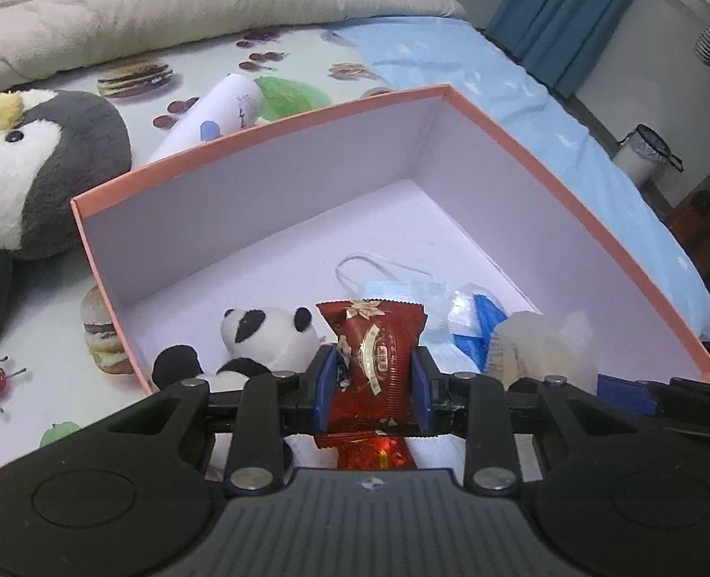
the open salmon box at (522, 217) depth (cm): 32.5
distance the small panda plush at (260, 339) to the open salmon box at (522, 217) (cm): 23.4
the small panda plush at (260, 339) camera range (cm): 22.8
the face mask at (398, 289) camera distance (cm): 29.3
the red snack packet at (376, 350) depth (cm): 15.0
extra depth of point (151, 127) over point (125, 264) (cm): 12.4
lens-to-white tube at (216, 119) distance (cm): 31.6
farther item, point (394, 214) vs point (605, 141): point (605, 141)
